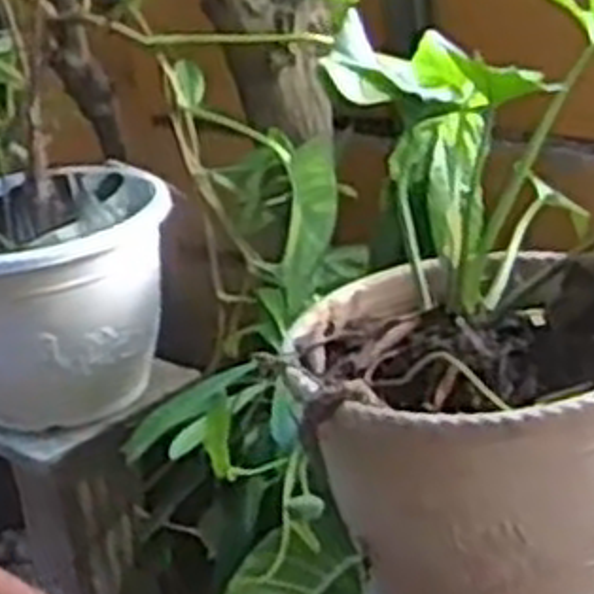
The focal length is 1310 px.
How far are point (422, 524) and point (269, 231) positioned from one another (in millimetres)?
898

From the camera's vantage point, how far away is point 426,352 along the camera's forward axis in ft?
4.017

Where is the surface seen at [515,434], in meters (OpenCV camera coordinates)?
(0.191, 0.120, 1.143)

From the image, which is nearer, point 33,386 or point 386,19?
point 33,386

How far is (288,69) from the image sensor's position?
2043 mm

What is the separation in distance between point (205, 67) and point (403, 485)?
40.87 inches

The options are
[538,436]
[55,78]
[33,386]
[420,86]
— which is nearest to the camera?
[538,436]

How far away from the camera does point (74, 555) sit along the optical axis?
1.953 m

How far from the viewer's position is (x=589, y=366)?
4.050ft

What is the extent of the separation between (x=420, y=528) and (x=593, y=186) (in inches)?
39.79

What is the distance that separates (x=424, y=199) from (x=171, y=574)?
0.859 m

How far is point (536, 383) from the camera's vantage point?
49.56 inches

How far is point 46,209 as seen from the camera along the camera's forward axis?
1.931 meters

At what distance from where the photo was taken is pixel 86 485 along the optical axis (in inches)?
77.17

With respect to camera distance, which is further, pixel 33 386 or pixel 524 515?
pixel 33 386

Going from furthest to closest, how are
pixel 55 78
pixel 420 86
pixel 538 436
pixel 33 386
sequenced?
pixel 55 78
pixel 33 386
pixel 420 86
pixel 538 436

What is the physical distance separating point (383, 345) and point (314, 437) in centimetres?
12.2

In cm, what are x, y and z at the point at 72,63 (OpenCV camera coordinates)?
(-34.6, -36.1, 204.0)

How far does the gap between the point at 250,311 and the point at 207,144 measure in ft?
0.870

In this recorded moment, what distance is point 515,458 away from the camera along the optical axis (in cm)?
116.0

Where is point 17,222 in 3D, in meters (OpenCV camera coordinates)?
(-0.412, -0.110, 1.950)

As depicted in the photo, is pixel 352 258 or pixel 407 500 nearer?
pixel 407 500

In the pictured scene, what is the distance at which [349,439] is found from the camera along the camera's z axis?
3.964 feet
